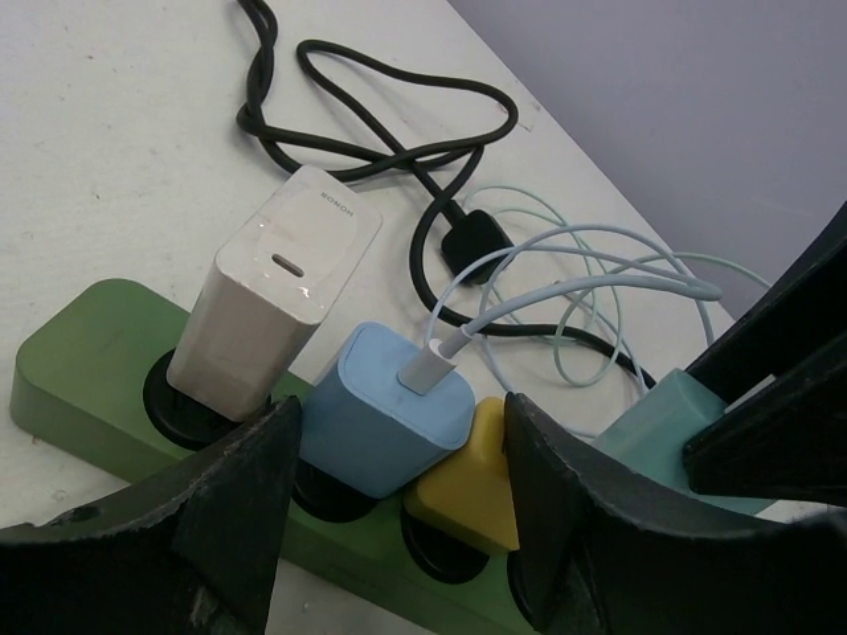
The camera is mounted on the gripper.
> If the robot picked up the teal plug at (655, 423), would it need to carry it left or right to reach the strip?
left
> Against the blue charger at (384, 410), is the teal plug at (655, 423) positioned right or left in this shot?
right
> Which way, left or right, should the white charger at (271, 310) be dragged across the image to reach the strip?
left
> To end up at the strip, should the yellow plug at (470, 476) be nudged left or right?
left
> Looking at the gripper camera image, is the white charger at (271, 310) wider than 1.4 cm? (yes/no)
yes
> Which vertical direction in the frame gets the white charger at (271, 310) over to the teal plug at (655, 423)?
down
